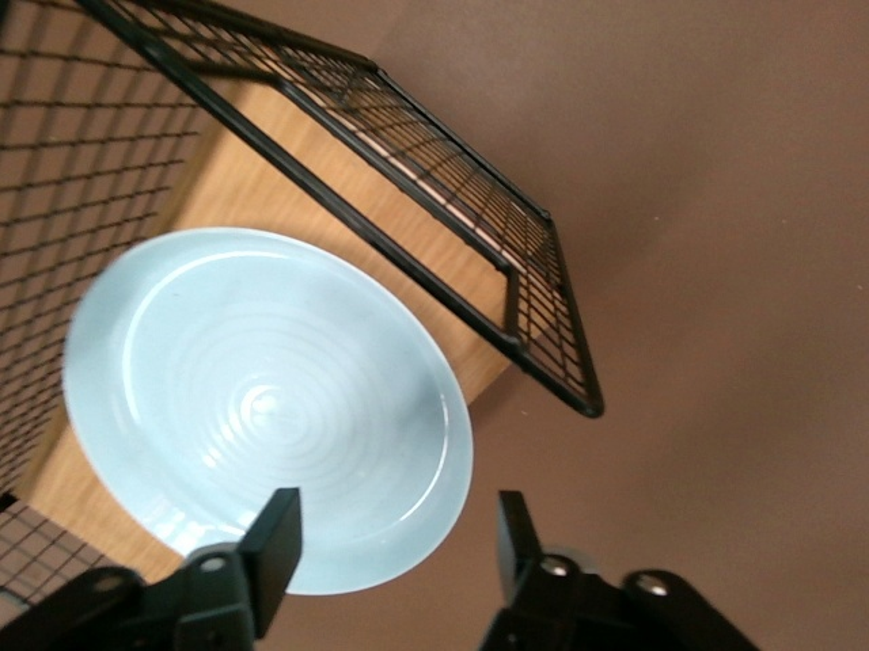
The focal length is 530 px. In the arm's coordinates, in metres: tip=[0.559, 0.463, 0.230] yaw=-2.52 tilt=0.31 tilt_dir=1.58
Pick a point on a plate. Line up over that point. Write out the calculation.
Plate: at (260, 408)
Spot straight below the gripper: (436, 418)
Offset right in the image ≈ -0.083 m
Offset up in the image ≈ -0.007 m
Image right, in the arm's axes = (cos(yaw), sin(yaw)) = (cos(-2.52), sin(-2.52)) = (-0.813, -0.582)
Image up, in the arm's axes = (-sin(yaw), cos(yaw)) = (0.582, -0.813)
Move = offset right × image right + offset up × image up = -0.083 × (-0.813, -0.582) + (-0.007) × (0.582, -0.813) = (0.063, 0.054) m
New position = tip + move = (0.559, 0.463) + (0.063, 0.054) = (0.622, 0.517) m
Length of the move = √(0.063² + 0.054²) = 0.083 m
Lined up before the move (within 0.02 m)? 0.083 ≥ 0.02, so no
